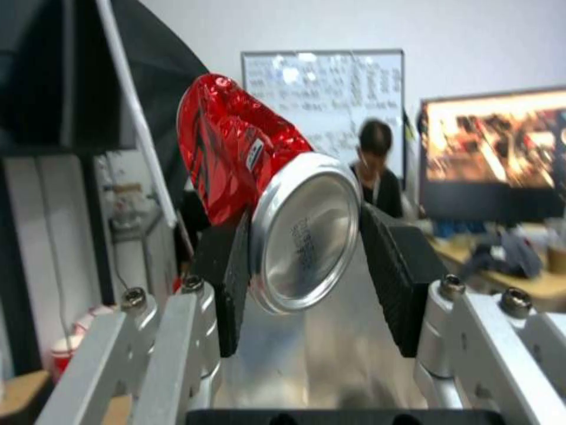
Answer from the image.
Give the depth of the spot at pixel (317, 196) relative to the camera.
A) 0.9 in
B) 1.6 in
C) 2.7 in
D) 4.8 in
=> D
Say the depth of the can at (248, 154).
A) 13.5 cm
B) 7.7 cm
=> A
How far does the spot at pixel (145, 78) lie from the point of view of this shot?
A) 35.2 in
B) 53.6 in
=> A
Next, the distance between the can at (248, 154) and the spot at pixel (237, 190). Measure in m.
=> 0.014 m
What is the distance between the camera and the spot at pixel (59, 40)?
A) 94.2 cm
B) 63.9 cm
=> B
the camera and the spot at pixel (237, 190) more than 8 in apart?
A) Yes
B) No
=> B
